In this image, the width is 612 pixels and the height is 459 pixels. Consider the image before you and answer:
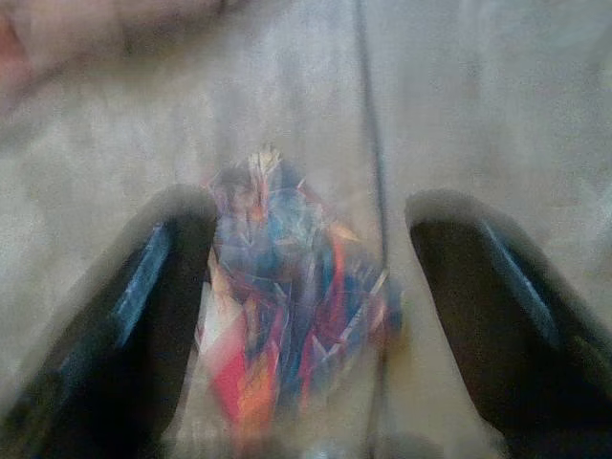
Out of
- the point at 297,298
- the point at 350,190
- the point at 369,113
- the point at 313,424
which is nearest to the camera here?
the point at 313,424

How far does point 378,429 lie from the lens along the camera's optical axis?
0.776 ft

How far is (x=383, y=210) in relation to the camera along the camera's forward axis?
0.355 m

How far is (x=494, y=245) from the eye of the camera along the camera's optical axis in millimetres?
67

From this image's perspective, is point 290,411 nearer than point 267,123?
Yes

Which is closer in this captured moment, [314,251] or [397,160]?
[314,251]

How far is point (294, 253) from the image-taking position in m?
0.318

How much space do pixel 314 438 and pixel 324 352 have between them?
5.2 cm

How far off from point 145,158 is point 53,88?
0.186 meters

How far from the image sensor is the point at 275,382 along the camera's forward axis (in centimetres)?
25.1

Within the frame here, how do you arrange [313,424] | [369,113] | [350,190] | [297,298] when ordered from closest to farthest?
[313,424], [297,298], [350,190], [369,113]

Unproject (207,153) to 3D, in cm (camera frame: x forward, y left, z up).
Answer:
(42.9, 10.6, 8.2)

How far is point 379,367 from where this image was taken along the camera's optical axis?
254mm

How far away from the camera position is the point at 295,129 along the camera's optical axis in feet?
1.459

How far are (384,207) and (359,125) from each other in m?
0.131

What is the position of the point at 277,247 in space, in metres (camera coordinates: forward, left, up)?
(0.325, 0.021, -0.018)

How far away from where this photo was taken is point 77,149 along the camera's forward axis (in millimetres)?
448

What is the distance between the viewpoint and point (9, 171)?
429 millimetres

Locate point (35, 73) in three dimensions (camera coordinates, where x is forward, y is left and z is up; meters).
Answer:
(0.482, 0.337, 0.194)

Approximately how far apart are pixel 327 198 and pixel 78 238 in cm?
23.8

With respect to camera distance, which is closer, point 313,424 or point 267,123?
point 313,424

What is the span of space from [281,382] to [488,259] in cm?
21.3

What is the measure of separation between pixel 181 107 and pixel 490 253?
490 mm
